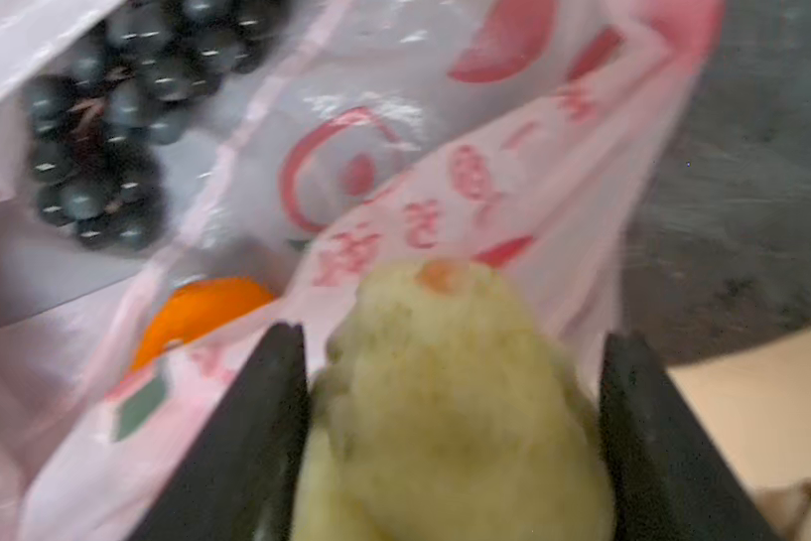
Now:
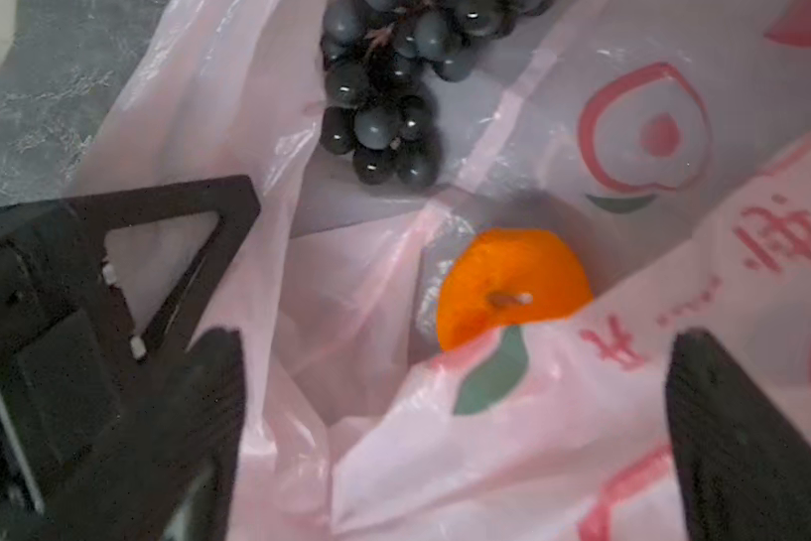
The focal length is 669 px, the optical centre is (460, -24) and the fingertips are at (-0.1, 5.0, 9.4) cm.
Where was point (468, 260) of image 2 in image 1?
[162, 314]
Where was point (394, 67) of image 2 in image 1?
[110, 134]
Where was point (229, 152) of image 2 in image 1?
out of view
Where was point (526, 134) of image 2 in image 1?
[239, 186]
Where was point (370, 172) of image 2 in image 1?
[91, 238]
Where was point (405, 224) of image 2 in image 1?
[126, 287]
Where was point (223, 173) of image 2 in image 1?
out of view
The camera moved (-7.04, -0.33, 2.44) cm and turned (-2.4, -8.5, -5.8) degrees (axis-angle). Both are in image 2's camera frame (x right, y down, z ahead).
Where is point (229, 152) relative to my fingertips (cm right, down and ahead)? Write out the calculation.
In image 1: out of view, so can't triangulate
Depth ≈ 24.1 cm
Right of the camera ≈ -8.3 cm
Down from the camera ≈ 5.9 cm
Offset = (right, down, depth) − fingertips = (-8.3, 5.9, 24.1) − (-0.1, 5.0, 9.4) = (-8.2, 0.9, 14.7) cm
Between the fingers? no
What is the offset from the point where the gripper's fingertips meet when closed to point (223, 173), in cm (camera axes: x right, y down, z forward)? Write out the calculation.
In image 1: out of view, so can't triangulate
Depth ≈ 24.2 cm
Right of the camera ≈ -8.5 cm
Down from the camera ≈ 6.7 cm
Offset = (right, down, depth) − fingertips = (-8.5, 6.7, 24.2) − (-0.1, 5.0, 9.4) = (-8.4, 1.7, 14.8) cm
Between the fingers? no
